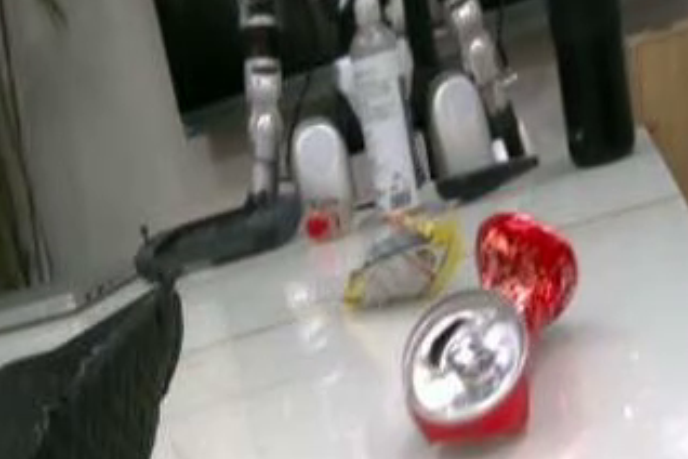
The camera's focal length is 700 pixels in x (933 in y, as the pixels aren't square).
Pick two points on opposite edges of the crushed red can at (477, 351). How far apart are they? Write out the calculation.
Physical size ≈ 11.2 cm
Opposite edges: (445, 442), (527, 216)
Apparent size = √((527 − 445)² + (442 − 216)²) = 240 px
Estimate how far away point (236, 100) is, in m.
2.565
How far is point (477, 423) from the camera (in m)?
0.277
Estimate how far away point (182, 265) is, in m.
0.860
